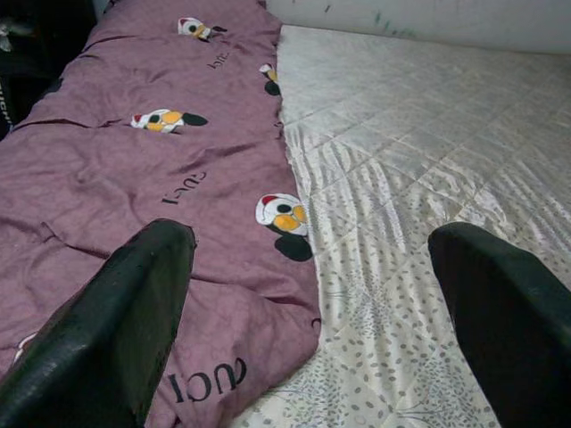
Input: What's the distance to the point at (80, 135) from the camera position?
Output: Somewhere near 64.2 centimetres.
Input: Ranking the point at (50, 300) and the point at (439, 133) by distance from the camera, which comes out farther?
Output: The farther one is the point at (439, 133).
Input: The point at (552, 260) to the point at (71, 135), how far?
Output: Looks like 82.5 centimetres.
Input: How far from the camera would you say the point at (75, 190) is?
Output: 52.9 centimetres.
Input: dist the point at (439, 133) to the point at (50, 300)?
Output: Roughly 80.1 centimetres.
